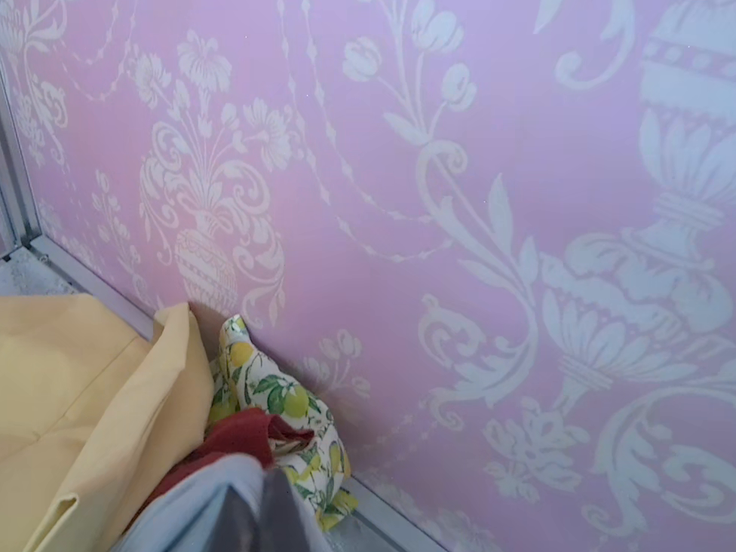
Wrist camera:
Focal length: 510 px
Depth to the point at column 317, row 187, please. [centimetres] Approximately 33.5 centimetres.
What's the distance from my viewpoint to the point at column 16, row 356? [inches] Approximately 14.1 inches.
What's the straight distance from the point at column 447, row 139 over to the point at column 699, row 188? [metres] Approximately 0.103 metres.
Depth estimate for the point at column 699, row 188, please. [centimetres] Approximately 23.9 centimetres.
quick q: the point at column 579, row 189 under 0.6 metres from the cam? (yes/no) Yes.
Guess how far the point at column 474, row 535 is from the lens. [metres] Approximately 0.447 metres.
